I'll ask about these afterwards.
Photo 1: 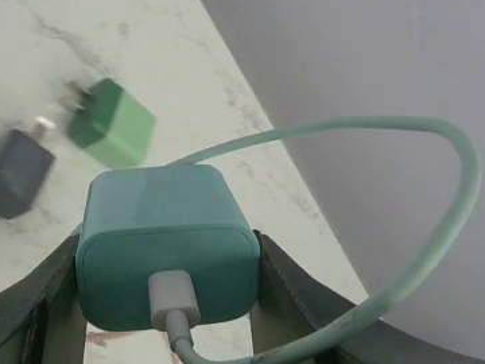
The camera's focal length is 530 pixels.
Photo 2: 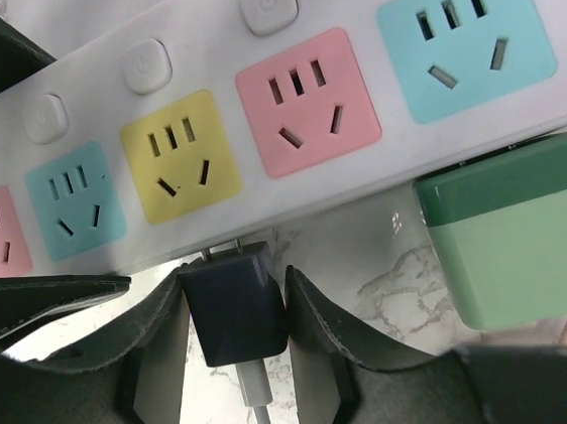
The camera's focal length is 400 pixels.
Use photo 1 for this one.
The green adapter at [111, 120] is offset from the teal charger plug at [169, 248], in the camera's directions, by 1.5 inches left, 2.0 inches up and 7.6 inches forward.
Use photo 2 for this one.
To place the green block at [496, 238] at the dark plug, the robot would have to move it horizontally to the left in the image.
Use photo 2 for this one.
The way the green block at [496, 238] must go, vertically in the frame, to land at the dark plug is down.
